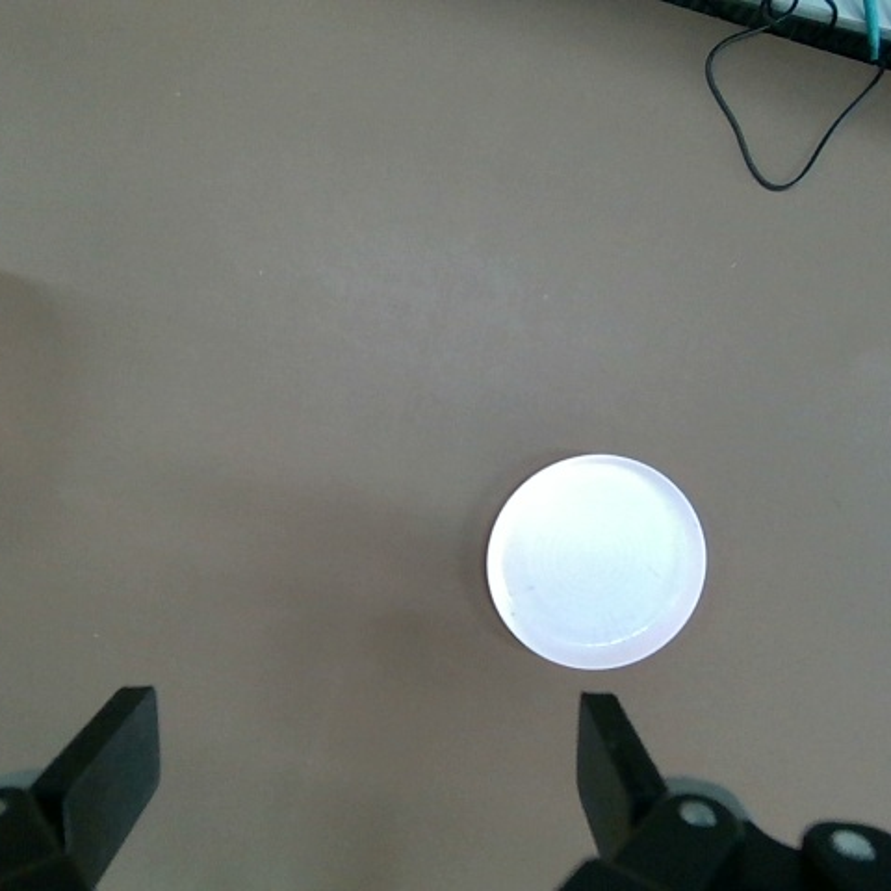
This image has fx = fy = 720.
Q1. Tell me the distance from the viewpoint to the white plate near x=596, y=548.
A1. 62 cm

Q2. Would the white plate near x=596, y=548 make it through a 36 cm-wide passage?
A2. yes

